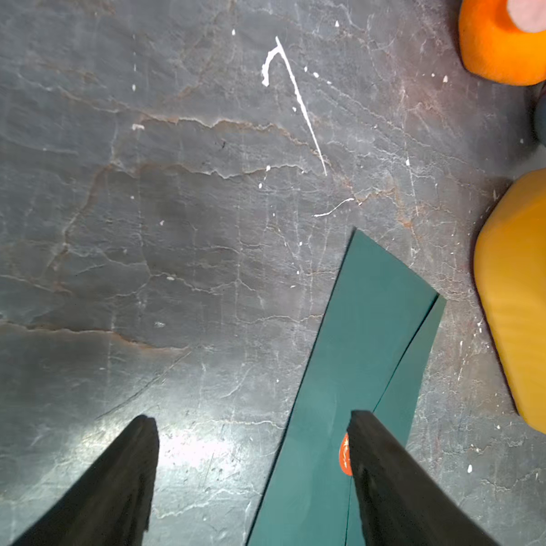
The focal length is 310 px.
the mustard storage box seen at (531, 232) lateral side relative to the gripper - right
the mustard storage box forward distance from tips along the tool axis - 0.133 metres
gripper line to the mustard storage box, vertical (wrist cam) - 0.010 metres up
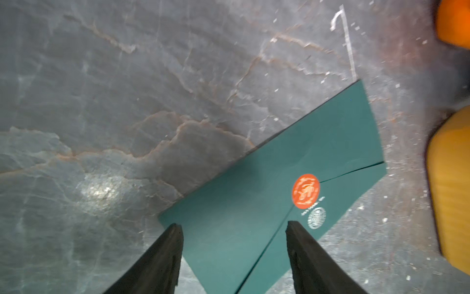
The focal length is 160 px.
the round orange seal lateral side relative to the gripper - right
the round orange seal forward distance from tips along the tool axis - 0.055 metres
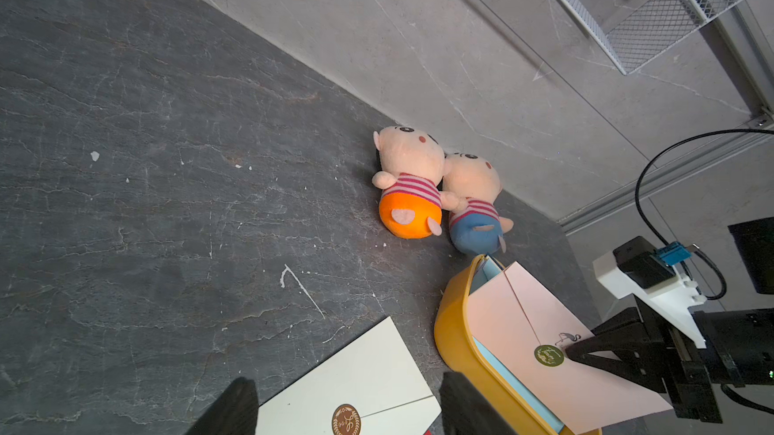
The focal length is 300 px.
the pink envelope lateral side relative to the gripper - right
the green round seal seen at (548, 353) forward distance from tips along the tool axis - 0.187 metres
